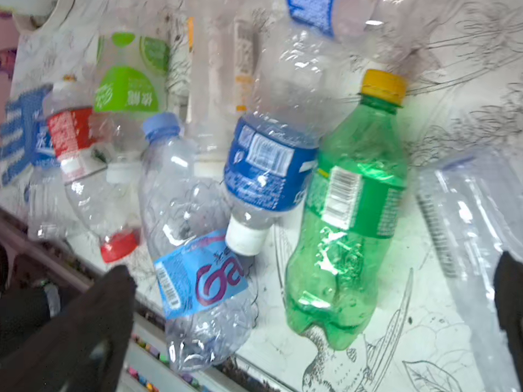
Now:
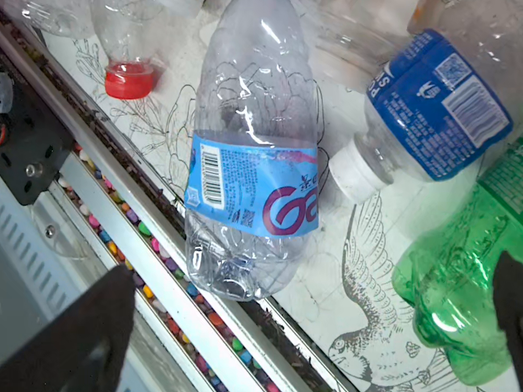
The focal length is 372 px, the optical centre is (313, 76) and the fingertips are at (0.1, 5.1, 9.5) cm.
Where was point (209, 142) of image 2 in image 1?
[157, 260]
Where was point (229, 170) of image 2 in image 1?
[172, 274]
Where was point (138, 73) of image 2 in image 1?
[120, 237]
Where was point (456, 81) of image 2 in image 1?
[249, 142]
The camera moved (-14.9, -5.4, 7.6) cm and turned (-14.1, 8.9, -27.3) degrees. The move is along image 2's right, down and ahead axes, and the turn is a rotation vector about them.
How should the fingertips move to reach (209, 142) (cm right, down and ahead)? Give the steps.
Match in image 1: (157, 260)
Lens distortion: small
Corrected for the turn = (157, 260) rotated by (14.1, -8.9, 27.3) degrees = (48, 66)
Shift in x = 48 − 209 = -161 px
Pixels from centre = 48 − 313 = -265 px
Depth = (focal length × move right − pixels from centre × move ahead) ÷ shift = (372 × (-14.9) − (-265) × 7.6) ÷ (-161) = (-5542.8 − (-2014)) ÷ (-161) = -3528.8 ÷ (-161) = 21.9 cm
Right of the camera ≈ -6.2 cm
Down from the camera ≈ 3.6 cm
Offset = (right, down, depth) − fingertips = (-6.2, 3.6, 21.9) − (0.1, 5.1, 9.5) = (-6.3, -1.5, 12.4) cm
Is that point where the fingertips would close? no
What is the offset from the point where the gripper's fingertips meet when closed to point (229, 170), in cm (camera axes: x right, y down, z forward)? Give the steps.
Match in image 1: (172, 274)
Lens distortion: small
Corrected for the turn = (172, 274) rotated by (14.1, -8.9, 27.3) degrees = (59, 85)
Shift in x = 59 − 229 = -170 px
Pixels from centre = 59 − 313 = -254 px
Depth = (focal length × move right − pixels from centre × move ahead) ÷ shift = (372 × (-14.9) − (-254) × 7.6) ÷ (-170) = (-5542.8 − (-1930.4)) ÷ (-170) = -3612.4 ÷ (-170) = 21.2 cm
Right of the camera ≈ -4.8 cm
Down from the camera ≈ 5.0 cm
Offset = (right, down, depth) − fingertips = (-4.8, 5.0, 21.2) − (0.1, 5.1, 9.5) = (-4.9, -0.1, 11.7) cm
Is that point where the fingertips would close? no
